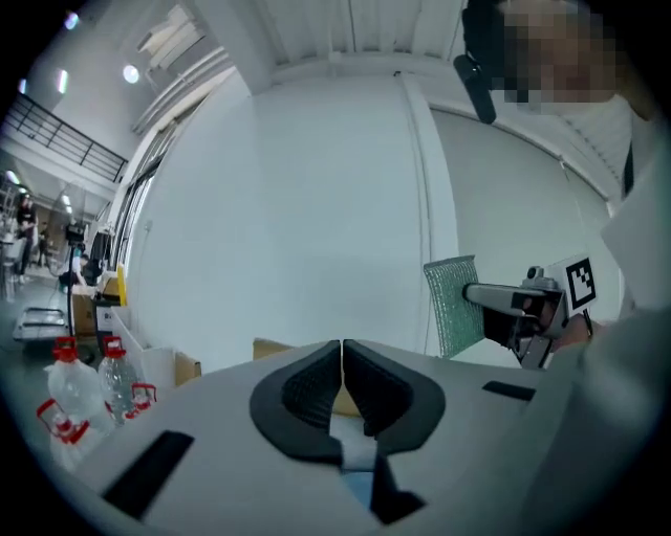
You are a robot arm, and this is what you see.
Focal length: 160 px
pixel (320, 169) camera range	61.5 cm.
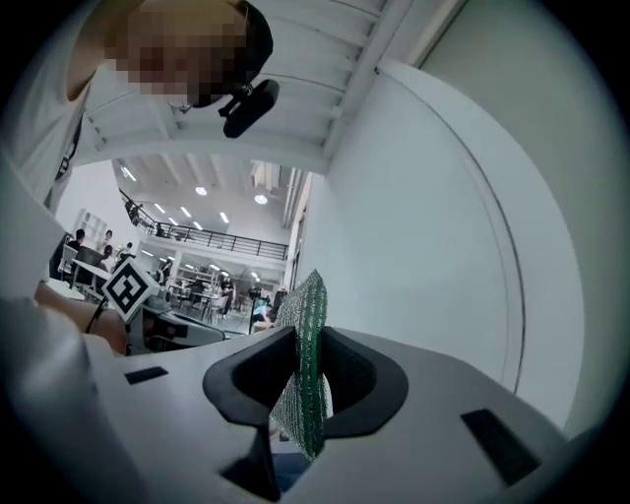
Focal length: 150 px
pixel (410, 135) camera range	40.7 cm.
